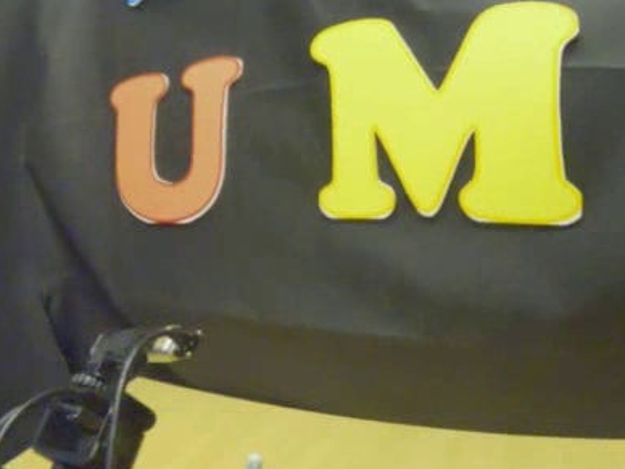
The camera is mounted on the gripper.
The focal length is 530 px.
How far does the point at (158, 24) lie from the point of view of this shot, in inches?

35

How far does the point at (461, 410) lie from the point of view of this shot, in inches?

27

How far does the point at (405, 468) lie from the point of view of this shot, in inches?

24

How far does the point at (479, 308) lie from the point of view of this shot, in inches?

25

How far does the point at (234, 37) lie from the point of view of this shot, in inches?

32

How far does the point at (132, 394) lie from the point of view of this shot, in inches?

36

